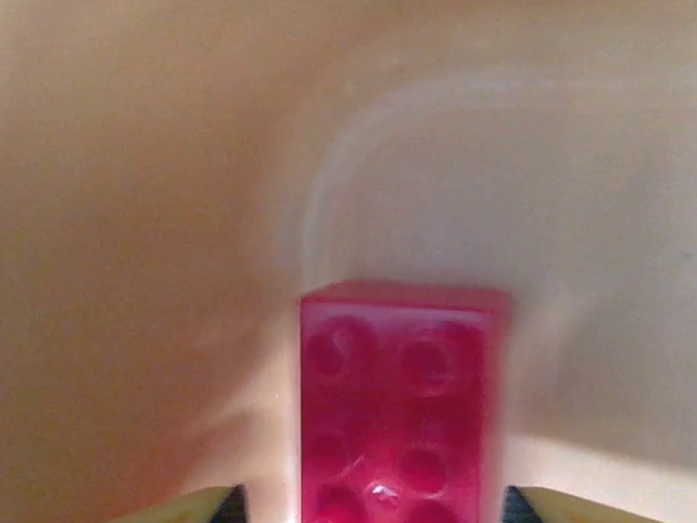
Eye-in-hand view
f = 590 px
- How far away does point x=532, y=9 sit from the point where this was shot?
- 9 cm
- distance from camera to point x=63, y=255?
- 8 cm
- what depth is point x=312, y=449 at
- 10 cm
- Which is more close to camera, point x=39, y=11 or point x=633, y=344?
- point x=39, y=11
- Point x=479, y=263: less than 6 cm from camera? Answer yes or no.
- no
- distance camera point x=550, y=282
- 10 cm
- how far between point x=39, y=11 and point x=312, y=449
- 7 cm
